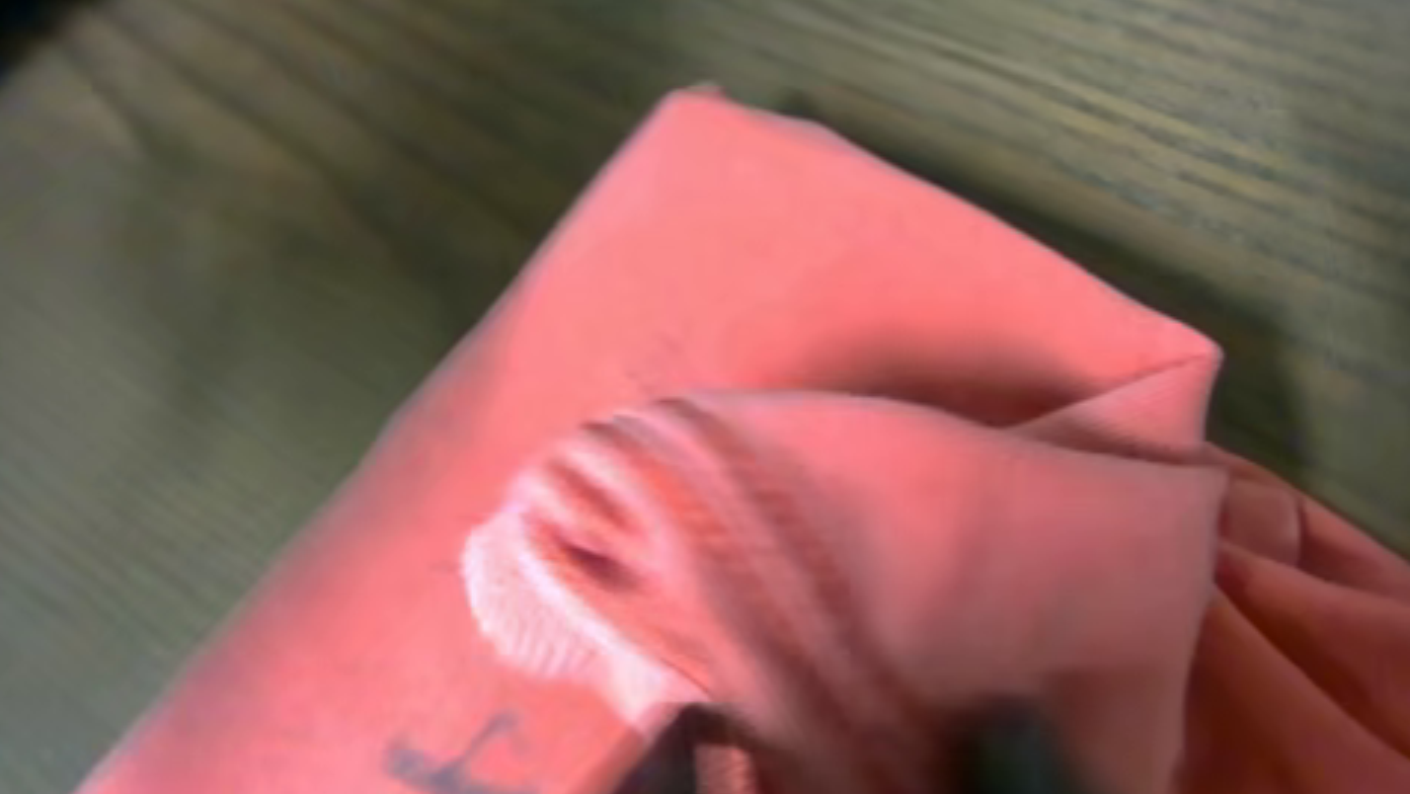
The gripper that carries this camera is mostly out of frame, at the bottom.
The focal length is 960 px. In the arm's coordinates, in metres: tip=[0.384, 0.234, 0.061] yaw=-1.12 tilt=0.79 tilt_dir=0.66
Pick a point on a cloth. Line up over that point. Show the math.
Cloth: pixel (801, 478)
Where the gripper would land: (839, 778)
Gap right in the picture ~ -0.004 m
Gap up in the picture ~ 0.029 m
Picture right, in the arm's axes = (cos(yaw), sin(yaw)) = (cos(-1.12), sin(-1.12)) = (0.436, -0.900)
Picture up, in the arm's axes = (-sin(yaw), cos(yaw)) = (0.900, 0.436)
Move = gap right * picture right + gap up * picture up = -0.004 * (0.436, -0.900) + 0.029 * (0.900, 0.436) = (0.024, 0.016) m
New position = tip + move = (0.384, 0.234) + (0.024, 0.016) = (0.408, 0.250) m
Length of the move = sqrt(0.024**2 + 0.016**2) = 0.029 m
Lined up before moving (within 0.02 m)? 0.029 >= 0.02, so no
